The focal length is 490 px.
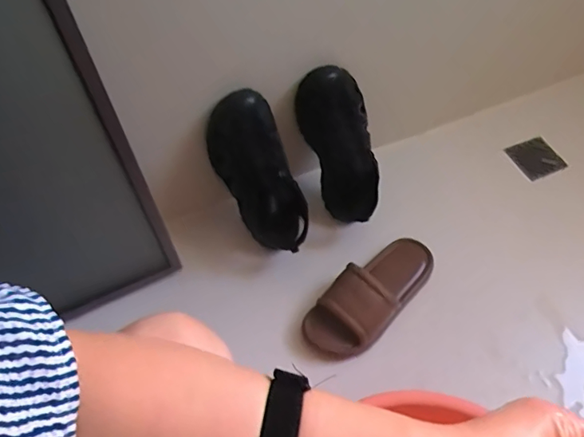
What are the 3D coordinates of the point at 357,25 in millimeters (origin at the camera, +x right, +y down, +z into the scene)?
(144, -423, 1081)

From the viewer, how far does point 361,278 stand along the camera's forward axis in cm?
82.3

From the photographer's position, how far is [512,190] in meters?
1.03

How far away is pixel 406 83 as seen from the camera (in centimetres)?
135.0

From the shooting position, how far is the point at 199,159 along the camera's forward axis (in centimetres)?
89.8

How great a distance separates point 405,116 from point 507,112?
38.3cm

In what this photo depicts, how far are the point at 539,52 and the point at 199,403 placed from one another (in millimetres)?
1495

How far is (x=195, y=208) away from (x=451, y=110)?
0.89 metres

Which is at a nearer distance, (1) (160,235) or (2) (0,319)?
(2) (0,319)

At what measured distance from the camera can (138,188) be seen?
0.76m

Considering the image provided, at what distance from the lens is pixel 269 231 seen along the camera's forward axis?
0.89 m

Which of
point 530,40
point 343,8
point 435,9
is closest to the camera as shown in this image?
point 343,8

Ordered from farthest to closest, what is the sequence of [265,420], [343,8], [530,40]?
[530,40]
[343,8]
[265,420]

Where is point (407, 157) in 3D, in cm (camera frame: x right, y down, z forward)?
(24.3, -12.8, 103.7)

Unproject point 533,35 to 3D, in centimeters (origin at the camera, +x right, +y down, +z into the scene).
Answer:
(67.4, -51.1, 137.6)

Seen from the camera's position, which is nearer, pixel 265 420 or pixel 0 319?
pixel 0 319

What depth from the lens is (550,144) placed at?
41.98 inches

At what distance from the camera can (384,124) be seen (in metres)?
1.44

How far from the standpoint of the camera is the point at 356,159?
2.783ft

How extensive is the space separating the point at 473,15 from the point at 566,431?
47.85 inches

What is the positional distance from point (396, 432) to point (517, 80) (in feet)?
4.79

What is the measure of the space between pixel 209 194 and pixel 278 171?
241 millimetres
